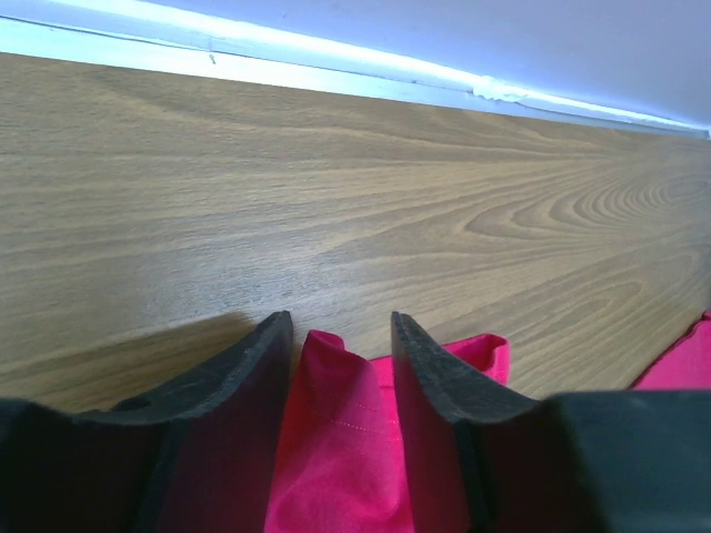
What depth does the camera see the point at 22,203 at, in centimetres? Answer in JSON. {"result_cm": 11.9}
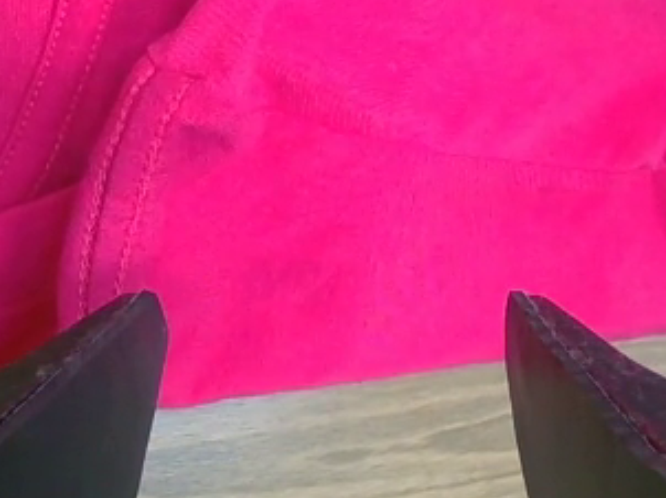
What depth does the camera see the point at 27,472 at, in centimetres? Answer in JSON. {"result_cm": 9.5}
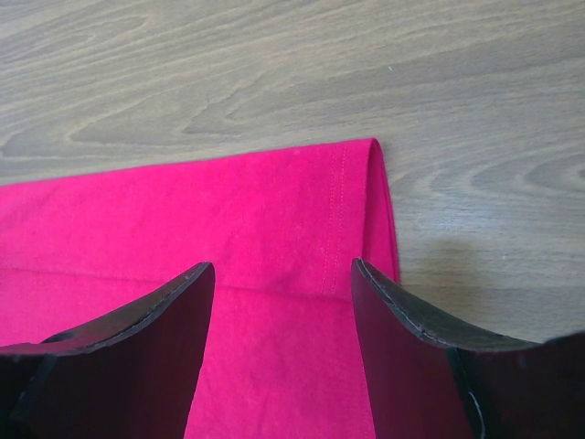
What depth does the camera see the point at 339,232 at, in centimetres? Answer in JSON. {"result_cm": 21.6}
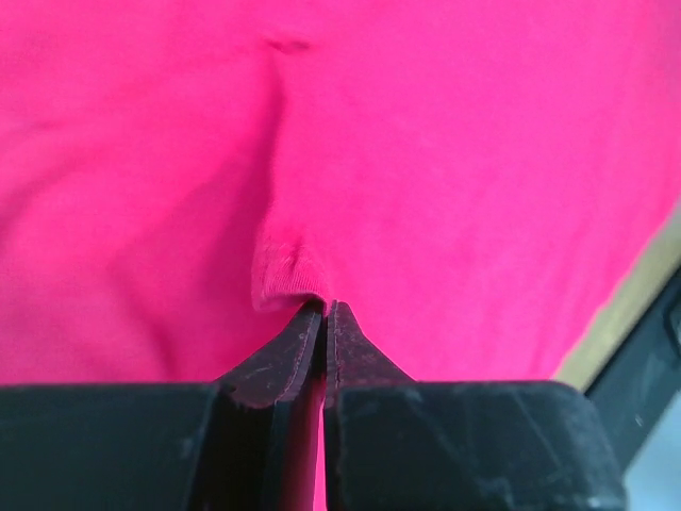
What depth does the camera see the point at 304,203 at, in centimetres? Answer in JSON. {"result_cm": 19.9}
